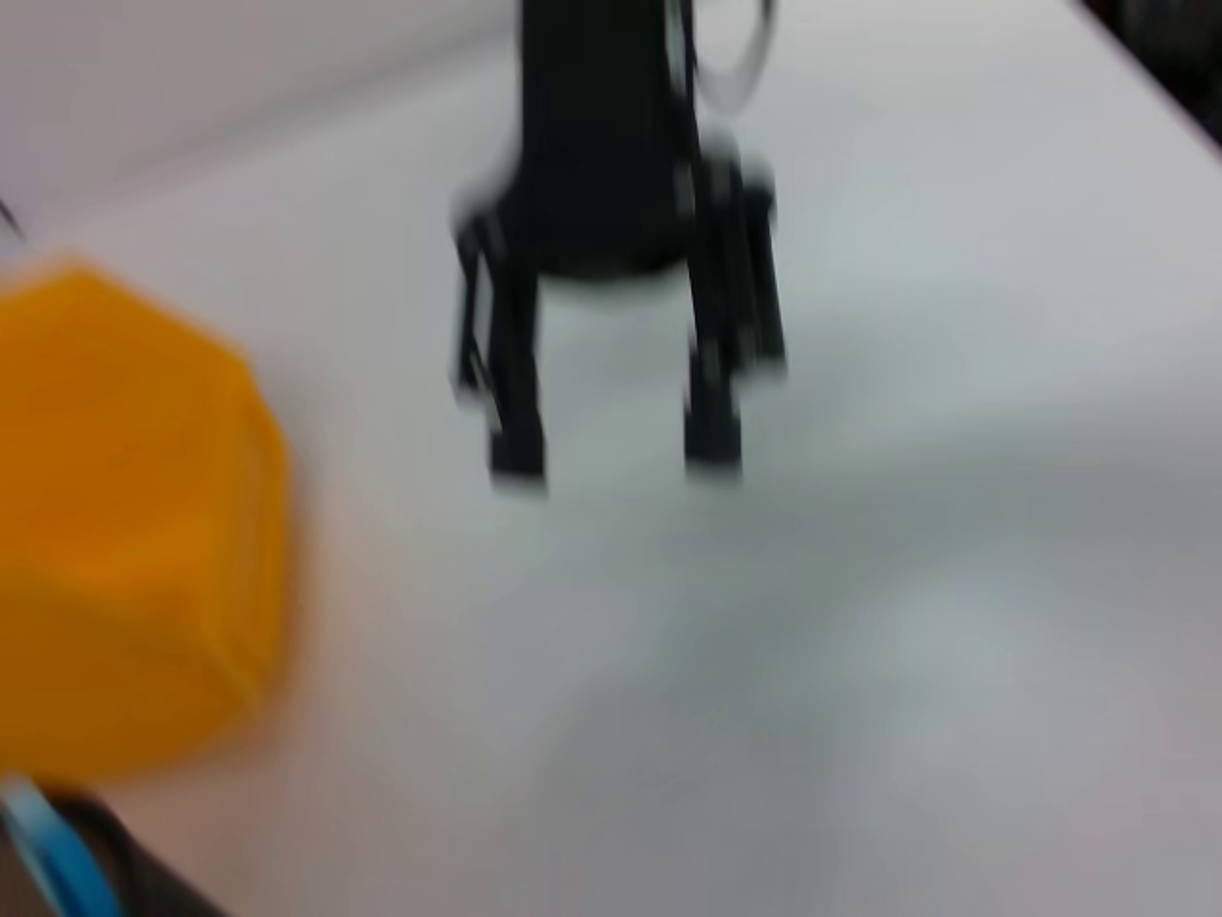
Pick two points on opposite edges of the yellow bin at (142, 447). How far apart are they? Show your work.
True size ≈ 16.5 cm
Edges: (144, 302), (144, 768)
Size in the image = 768 - 302 = 466 px
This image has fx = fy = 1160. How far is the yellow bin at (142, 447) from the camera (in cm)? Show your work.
Depth = focal length * true size / size in the image = 1160 * 16.5 / 466 = 41.1 cm
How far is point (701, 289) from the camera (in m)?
0.30
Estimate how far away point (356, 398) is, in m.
0.54
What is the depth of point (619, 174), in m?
0.29
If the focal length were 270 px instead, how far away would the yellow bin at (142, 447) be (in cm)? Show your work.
Depth = focal length * true size / size in the image = 270 * 16.5 / 466 = 9.6 cm
